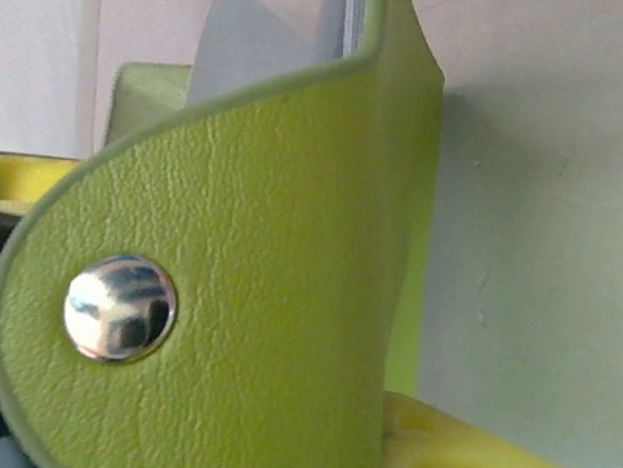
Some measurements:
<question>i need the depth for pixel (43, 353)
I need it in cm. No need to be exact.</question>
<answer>About 6 cm.</answer>
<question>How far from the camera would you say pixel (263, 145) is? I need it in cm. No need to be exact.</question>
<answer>About 6 cm.</answer>
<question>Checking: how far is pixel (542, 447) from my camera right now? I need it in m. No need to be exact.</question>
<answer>About 0.12 m.</answer>
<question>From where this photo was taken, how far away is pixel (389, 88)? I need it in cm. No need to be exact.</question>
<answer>About 7 cm.</answer>
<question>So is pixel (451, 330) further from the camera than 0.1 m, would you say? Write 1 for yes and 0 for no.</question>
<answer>1</answer>
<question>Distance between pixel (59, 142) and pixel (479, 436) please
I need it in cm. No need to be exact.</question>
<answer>About 63 cm.</answer>
